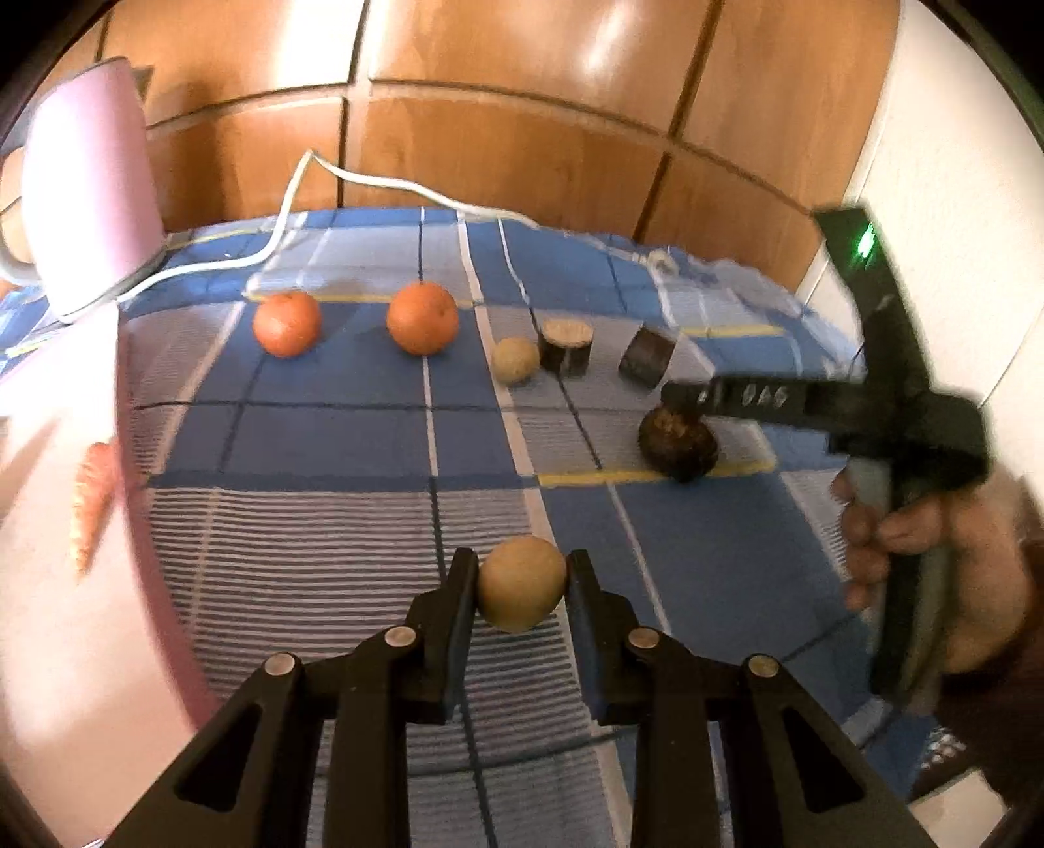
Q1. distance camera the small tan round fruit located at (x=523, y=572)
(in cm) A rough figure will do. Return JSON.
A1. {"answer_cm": 10}

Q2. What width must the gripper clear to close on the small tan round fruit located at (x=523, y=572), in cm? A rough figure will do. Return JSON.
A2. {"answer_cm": 3}

